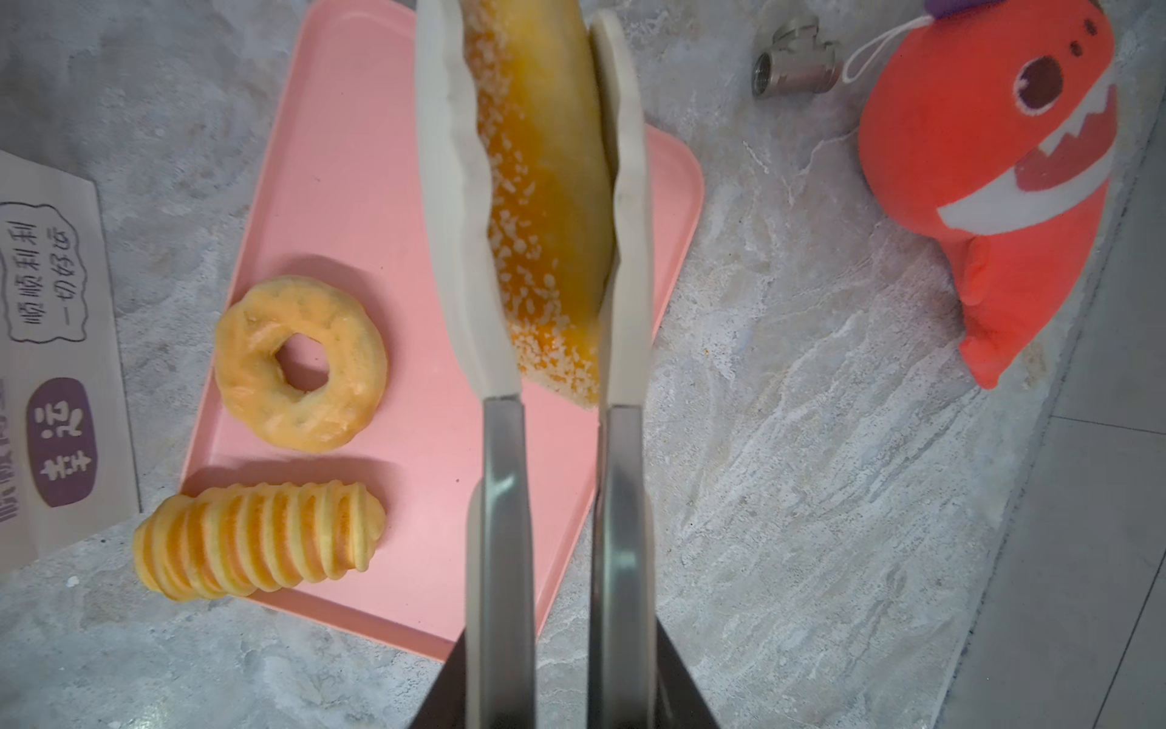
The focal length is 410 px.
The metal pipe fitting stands 2.4 centimetres high.
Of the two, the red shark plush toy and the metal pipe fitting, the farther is the metal pipe fitting.
